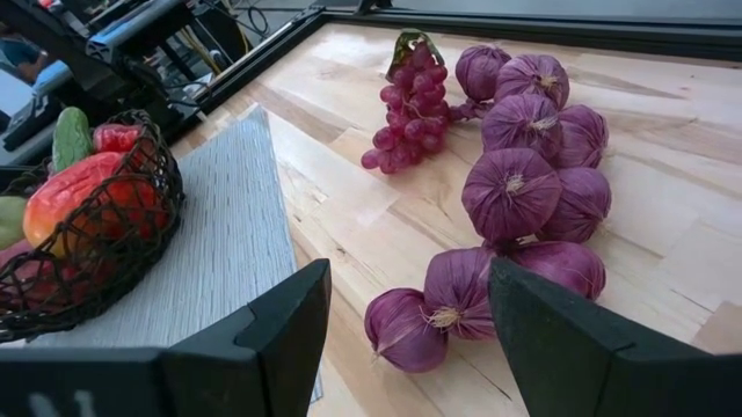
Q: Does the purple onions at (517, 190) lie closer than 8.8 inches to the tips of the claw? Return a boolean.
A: True
